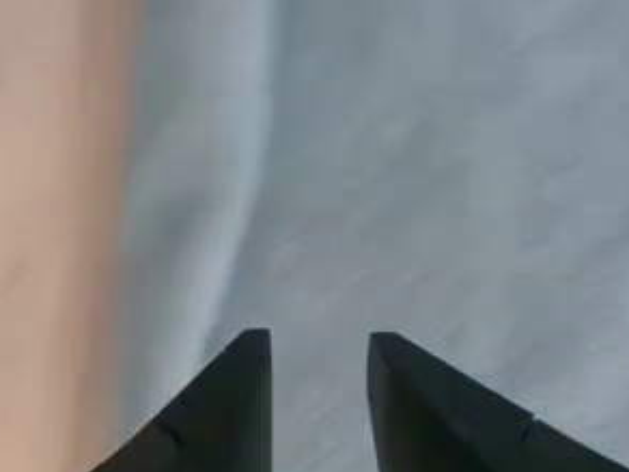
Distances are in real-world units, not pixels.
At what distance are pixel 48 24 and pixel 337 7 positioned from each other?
0.281ft

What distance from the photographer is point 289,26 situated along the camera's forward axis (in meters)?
0.200

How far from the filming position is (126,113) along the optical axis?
19.9cm

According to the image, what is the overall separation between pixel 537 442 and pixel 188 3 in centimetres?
16.9

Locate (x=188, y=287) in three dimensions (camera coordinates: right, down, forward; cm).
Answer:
(-3.5, 1.4, 19.3)

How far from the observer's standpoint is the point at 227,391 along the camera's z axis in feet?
0.266

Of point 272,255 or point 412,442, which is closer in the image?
point 412,442

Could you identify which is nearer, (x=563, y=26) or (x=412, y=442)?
(x=412, y=442)

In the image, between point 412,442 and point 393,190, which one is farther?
point 393,190

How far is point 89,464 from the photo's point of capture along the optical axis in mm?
189

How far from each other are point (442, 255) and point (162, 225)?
0.255ft

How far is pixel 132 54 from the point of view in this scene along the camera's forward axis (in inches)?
7.93

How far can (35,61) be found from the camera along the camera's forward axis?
0.666 feet

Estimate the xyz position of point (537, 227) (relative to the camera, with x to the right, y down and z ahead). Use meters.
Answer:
(0.059, -0.002, 0.190)

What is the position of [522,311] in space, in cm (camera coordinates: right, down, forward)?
(5.5, 2.0, 18.8)

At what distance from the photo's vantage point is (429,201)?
0.193 m

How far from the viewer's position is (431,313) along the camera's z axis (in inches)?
7.45

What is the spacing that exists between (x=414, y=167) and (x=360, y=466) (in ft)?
0.269

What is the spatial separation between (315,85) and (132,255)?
70mm

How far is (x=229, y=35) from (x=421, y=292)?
9.1 cm

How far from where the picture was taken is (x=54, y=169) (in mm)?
199
